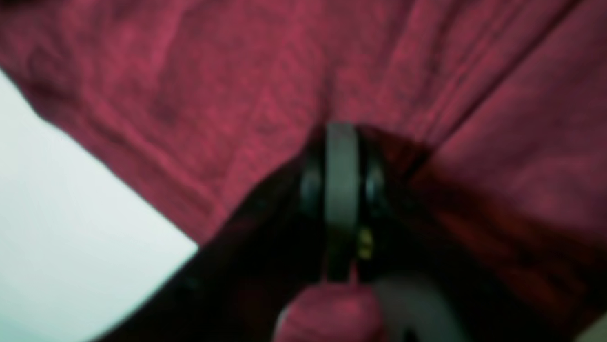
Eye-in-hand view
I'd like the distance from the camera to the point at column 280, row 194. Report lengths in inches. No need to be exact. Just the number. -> 3
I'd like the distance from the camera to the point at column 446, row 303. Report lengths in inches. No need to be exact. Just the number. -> 2
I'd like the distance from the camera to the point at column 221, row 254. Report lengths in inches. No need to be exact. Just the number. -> 3
